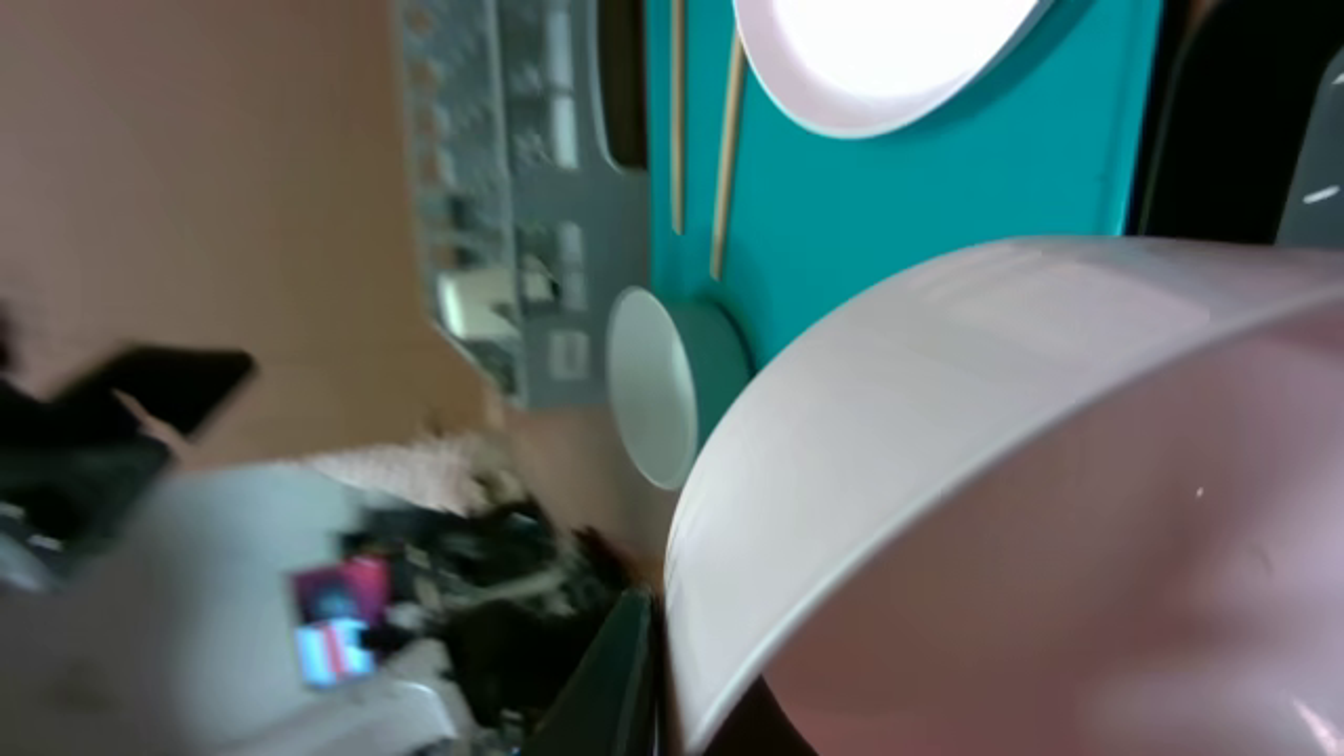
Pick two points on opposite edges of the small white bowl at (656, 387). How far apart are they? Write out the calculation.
Actual span ≈ 10.9 cm
Edges: (678, 305), (678, 488)
Apparent span = 488 − 305 = 183 px
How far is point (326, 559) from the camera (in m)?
3.253
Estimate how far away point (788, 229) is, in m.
0.352
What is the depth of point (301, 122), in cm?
86.9
